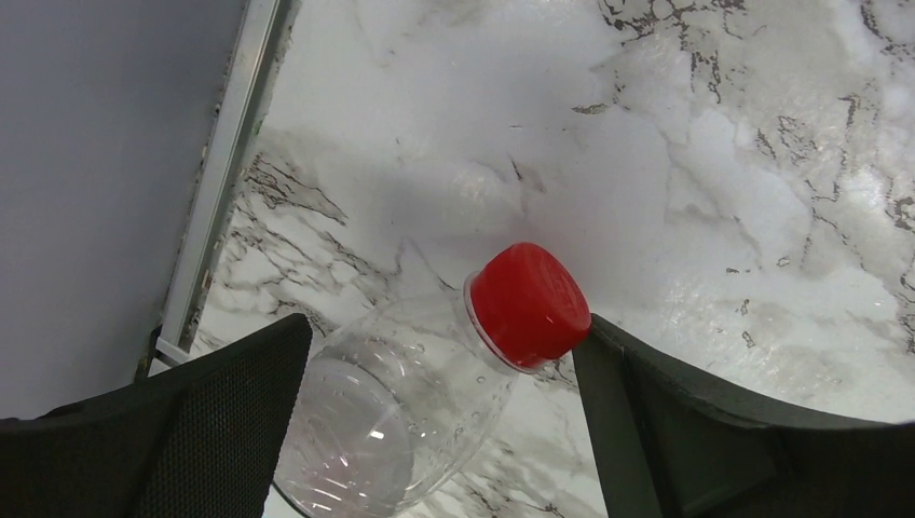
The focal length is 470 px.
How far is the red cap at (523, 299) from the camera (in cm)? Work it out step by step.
True span ≈ 3.2 cm
Edges: (494, 259), (564, 353)
Span in pixels = √((564 - 494)² + (353 - 259)²) = 117 px
Depth = focal length · true span / span in pixels = 470 · 3.2 / 117 = 12.9 cm
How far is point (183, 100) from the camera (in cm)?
19.3
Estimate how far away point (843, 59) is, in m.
0.12
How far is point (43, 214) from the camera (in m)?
0.16
